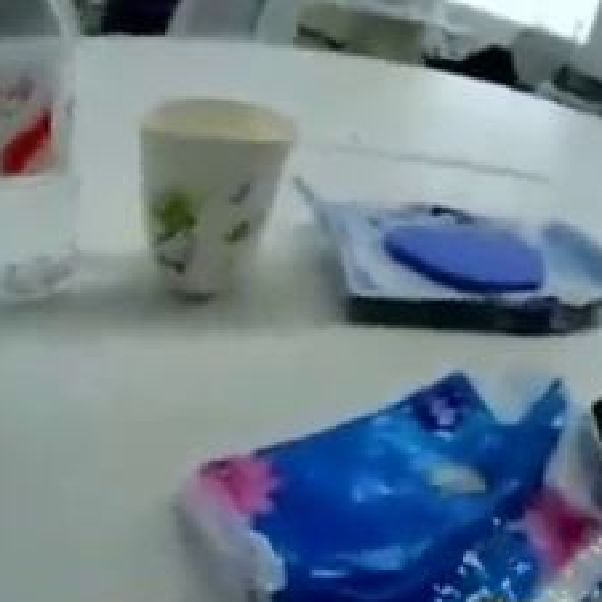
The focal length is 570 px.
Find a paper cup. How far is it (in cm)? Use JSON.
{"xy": [211, 150], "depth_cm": 21.0}
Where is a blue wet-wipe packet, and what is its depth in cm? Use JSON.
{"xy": [467, 496], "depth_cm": 17.5}
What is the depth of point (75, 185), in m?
0.228
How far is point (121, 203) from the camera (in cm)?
32.8
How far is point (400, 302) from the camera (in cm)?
29.5
